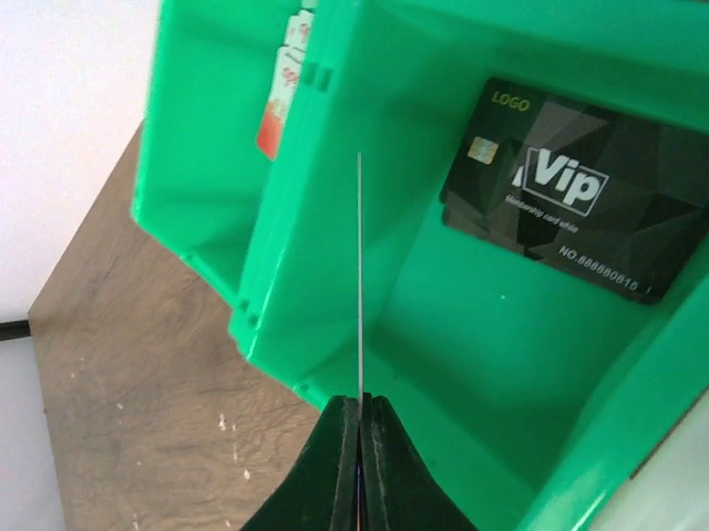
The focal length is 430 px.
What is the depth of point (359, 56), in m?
0.13
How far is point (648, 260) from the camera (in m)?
0.14
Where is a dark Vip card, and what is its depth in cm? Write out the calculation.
Pixel: (592, 190)
Edges: (553, 265), (614, 111)
Apparent span = √((614 - 553)² + (265 - 111)²) = 166 px
Physical span ≈ 5.6 cm
Distance from the camera = focal length × physical span / apparent span = 430 × 5.6 / 166 = 14.5 cm
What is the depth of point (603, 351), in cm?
15.4
